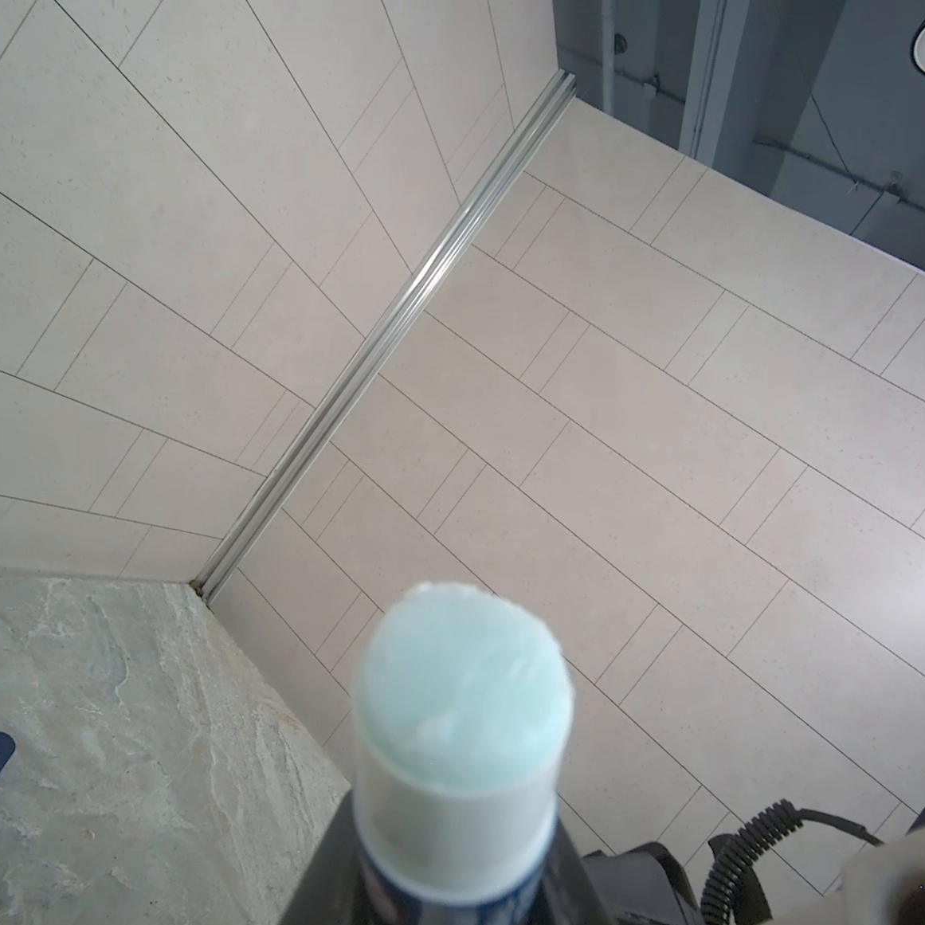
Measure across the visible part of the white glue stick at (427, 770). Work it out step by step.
Actual span ≈ 2.1 cm
Opposite edges: (356, 770), (558, 770)
Apparent span = 558 - 356 = 202 px
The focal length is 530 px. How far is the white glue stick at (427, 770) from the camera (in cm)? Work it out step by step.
Depth = focal length × actual span / apparent span = 530 × 2.1 / 202 = 5.5 cm
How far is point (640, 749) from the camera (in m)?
0.68
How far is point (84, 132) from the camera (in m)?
0.45
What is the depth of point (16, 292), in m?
0.48
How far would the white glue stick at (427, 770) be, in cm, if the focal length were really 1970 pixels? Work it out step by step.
Depth = focal length × actual span / apparent span = 1970 × 2.1 / 202 = 20.5 cm
